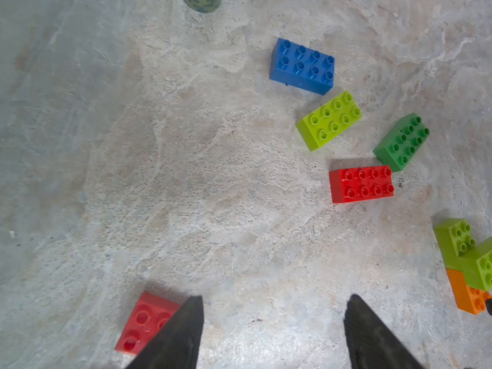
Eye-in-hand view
In pixel coordinates where y counts downward from the top row, which of the lime lego brick located at (455, 240) or the block located at (301, 66) has the larger y value? -> the lime lego brick
When the wrist drifts left in the image from above the orange brick located at (469, 297), is it going toward or away from the green brick located at (395, 150)? -> toward
Looking at this photo, which side of the block located at (301, 66) holds the lime lego brick located at (455, 240), left or right? -> right
If you cut the photo vertically between the green brick located at (395, 150) and the orange brick located at (469, 297), would the orange brick located at (469, 297) be on the left-hand piece? -> no
Which direction, right or left, must x grow across the image so that the lime lego brick located at (455, 240) gets a smaller x than the block located at (301, 66)? -> left
